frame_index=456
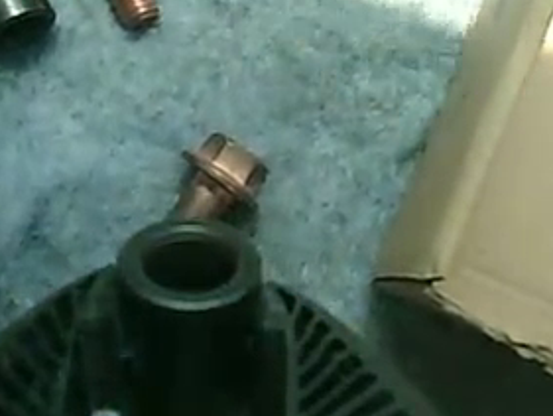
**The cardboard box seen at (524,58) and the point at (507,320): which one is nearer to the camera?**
The cardboard box seen at (524,58).

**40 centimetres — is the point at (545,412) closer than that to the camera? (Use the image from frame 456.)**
Yes.

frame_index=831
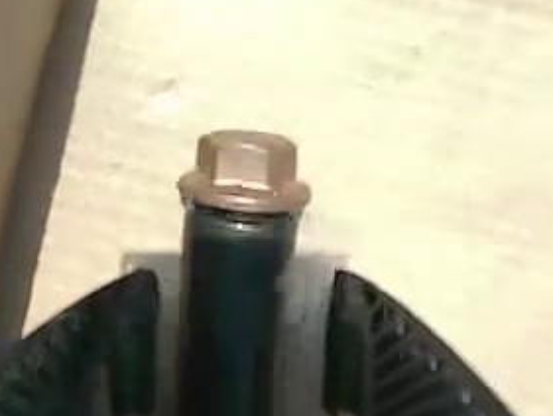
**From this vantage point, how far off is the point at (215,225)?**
12.1 centimetres.

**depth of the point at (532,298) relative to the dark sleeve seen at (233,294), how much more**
3.5 centimetres.

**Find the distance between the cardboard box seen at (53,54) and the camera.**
14.1 centimetres.

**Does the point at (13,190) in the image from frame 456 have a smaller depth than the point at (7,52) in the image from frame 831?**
No.

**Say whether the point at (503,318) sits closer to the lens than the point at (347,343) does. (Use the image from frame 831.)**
No.

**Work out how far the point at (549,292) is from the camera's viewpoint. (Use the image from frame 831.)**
15.8 centimetres.

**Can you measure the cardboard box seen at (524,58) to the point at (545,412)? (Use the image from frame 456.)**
8.4 centimetres.

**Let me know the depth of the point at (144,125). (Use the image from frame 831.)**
14.6 centimetres.

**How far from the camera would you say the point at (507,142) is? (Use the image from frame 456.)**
20.3 centimetres.

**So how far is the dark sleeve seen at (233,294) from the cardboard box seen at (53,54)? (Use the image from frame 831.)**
5.1 centimetres.

